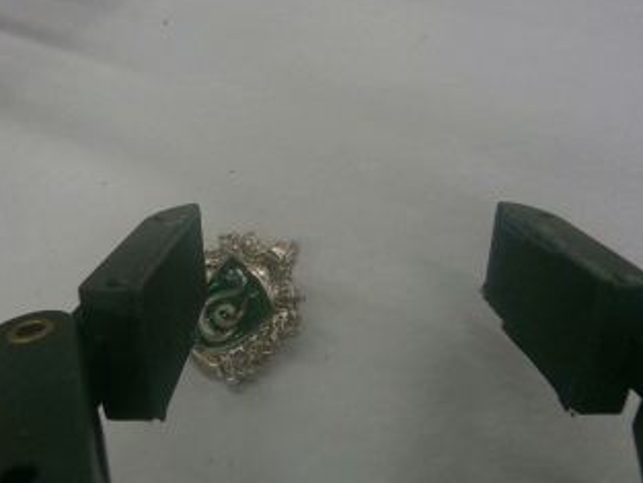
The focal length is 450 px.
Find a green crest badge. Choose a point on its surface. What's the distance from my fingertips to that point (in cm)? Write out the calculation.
Where the fingertips would meet: pixel (350, 262), depth ≈ 11.2 cm
Green crest badge: pixel (247, 319), depth ≈ 10.6 cm
Ahead = object depth − fingertip depth = 10.6 − 11.2 = -0.6 cm
Right of the fingertips ≈ -2.5 cm
Down from the fingertips ≈ 1.3 cm
Distance = √(ahead² + right² + down²) = √((-0.6)² + (-2.5)² + 1.3²) = 2.9 cm
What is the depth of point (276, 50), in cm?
16.4
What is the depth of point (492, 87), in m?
0.147
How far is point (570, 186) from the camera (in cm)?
12.8
